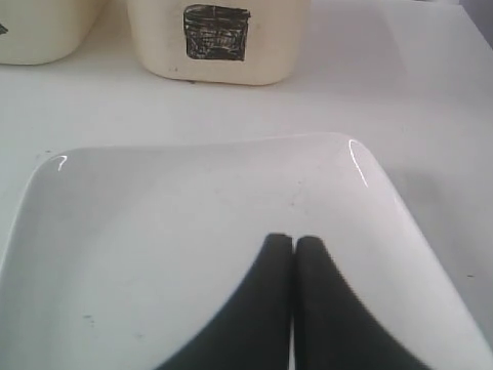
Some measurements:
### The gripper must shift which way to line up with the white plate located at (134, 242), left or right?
left

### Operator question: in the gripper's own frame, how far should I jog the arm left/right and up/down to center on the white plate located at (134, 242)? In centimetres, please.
left: 10.1; down: 10.9

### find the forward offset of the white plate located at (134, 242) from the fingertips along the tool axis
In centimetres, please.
18.7

